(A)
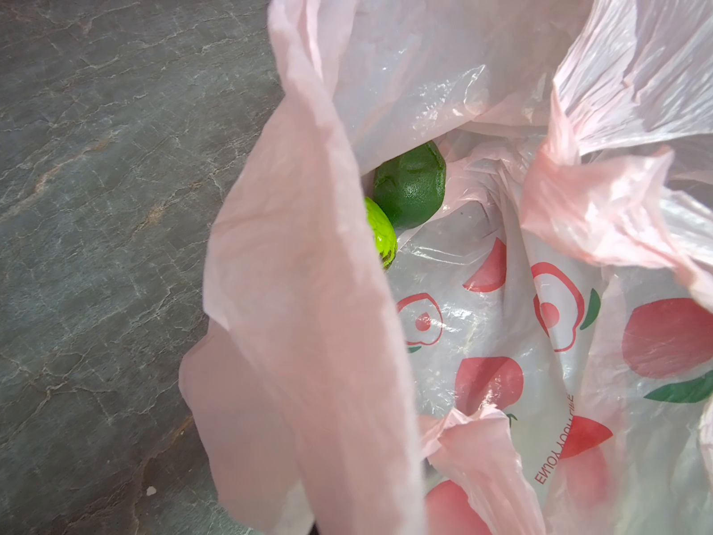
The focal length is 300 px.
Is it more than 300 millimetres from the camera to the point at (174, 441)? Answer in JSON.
{"answer": false}
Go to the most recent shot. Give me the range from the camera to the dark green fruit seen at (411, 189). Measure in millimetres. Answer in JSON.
{"answer_mm": 252}
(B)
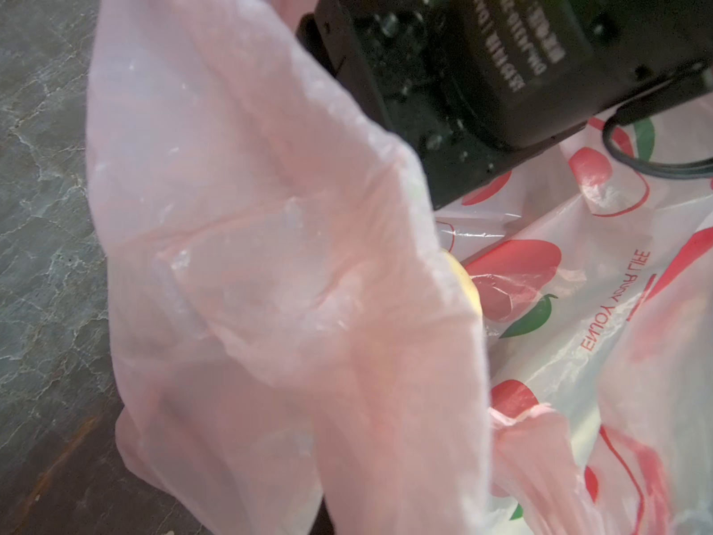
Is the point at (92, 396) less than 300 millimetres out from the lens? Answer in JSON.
{"answer": true}
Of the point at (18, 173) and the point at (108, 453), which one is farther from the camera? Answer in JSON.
{"answer": "point at (18, 173)"}
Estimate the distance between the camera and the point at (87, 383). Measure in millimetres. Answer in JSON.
{"answer_mm": 180}
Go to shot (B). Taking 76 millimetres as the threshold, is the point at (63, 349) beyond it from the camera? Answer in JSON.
{"answer": true}
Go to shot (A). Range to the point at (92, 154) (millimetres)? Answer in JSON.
{"answer_mm": 306}
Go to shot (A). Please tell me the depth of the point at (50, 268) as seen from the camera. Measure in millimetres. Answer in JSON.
{"answer_mm": 267}
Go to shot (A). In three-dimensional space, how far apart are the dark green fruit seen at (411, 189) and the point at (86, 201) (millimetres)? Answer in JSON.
{"answer_mm": 305}
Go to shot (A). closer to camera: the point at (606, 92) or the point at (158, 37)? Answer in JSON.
{"answer": "point at (606, 92)"}
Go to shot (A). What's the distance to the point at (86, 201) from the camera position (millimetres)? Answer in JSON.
{"answer_mm": 289}
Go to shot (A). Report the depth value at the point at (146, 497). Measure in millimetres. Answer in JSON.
{"answer_mm": 221}
